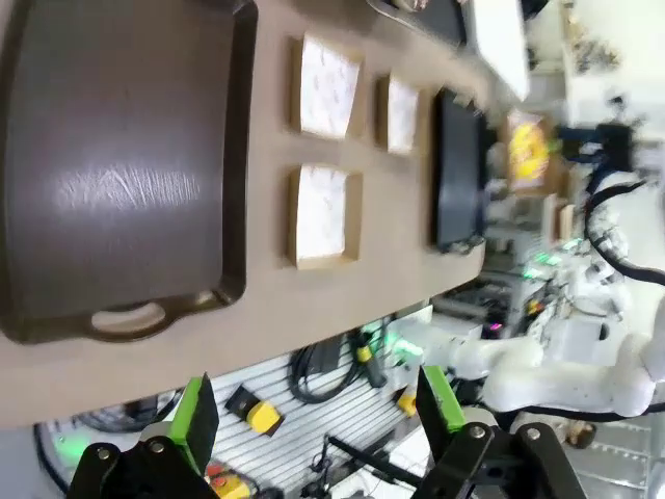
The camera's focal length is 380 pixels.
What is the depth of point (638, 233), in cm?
340.7
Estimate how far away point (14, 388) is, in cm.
27.4
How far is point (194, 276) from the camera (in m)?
0.422
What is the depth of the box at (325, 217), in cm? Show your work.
Actual size ~ 15.3 cm
Edges: (325, 165), (325, 267)
Size in pixels = 267 - 165 = 102 px
Depth = focal length * actual size / size in pixels = 380 * 15.3 / 102 = 57.0 cm
